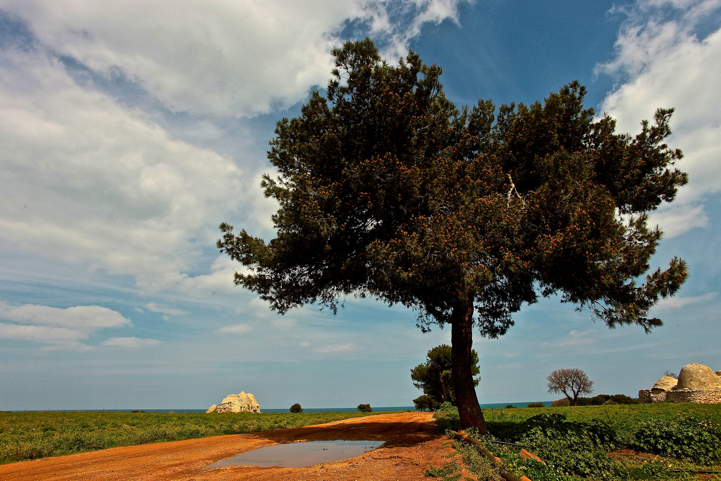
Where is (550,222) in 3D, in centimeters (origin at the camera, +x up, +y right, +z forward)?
(56, 575, 1063)

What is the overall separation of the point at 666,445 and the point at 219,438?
50.3 ft

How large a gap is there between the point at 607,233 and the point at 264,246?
10323 mm

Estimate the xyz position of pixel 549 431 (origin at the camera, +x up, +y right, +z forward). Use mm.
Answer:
(-5015, 4957, 9203)

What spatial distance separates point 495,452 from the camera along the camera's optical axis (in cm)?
780

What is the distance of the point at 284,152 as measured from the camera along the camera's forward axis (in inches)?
533

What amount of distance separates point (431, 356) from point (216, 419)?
1971 centimetres

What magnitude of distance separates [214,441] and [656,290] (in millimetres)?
15815

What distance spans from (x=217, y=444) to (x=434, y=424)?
33.6 ft

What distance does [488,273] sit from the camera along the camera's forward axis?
9.71 metres

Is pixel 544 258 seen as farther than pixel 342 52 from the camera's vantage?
No

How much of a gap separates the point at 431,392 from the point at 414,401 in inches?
237

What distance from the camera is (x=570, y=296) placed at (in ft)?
37.5

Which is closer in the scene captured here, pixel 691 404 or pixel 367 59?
pixel 367 59

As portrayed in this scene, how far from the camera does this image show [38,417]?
19.7 metres

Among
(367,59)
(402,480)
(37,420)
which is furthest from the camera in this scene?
(37,420)

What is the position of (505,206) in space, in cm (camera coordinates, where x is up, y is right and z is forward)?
(110, 469, 1133)

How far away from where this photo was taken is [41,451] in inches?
434

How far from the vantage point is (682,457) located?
795cm

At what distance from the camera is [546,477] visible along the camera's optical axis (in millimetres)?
5910

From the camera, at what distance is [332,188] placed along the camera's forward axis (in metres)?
11.7

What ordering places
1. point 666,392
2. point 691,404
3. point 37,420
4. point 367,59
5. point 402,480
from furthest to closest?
point 666,392 → point 691,404 → point 37,420 → point 367,59 → point 402,480
